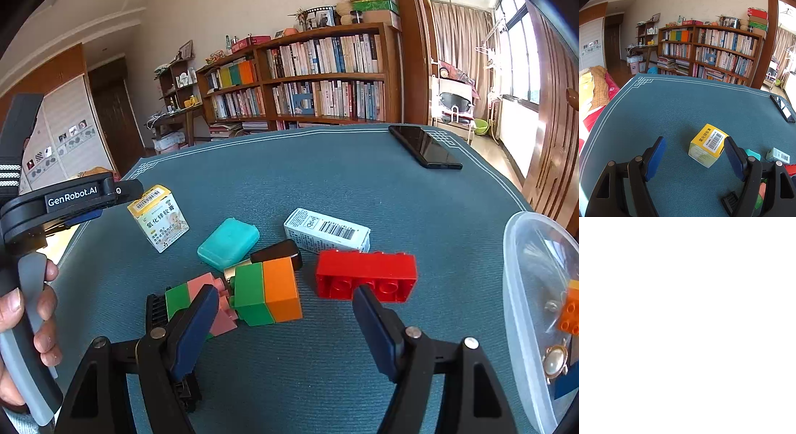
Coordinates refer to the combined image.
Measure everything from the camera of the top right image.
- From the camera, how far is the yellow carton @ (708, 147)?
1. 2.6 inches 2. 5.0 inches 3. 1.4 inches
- 2
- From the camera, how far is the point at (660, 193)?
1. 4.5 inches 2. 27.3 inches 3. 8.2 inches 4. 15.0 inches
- 1
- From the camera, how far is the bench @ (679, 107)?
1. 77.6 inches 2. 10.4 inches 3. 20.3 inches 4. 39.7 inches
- 2
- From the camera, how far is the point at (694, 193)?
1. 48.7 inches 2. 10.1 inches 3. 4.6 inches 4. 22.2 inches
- 3
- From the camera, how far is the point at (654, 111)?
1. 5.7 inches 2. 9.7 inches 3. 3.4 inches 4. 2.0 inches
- 2
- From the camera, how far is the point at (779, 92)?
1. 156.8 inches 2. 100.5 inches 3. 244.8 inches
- 2
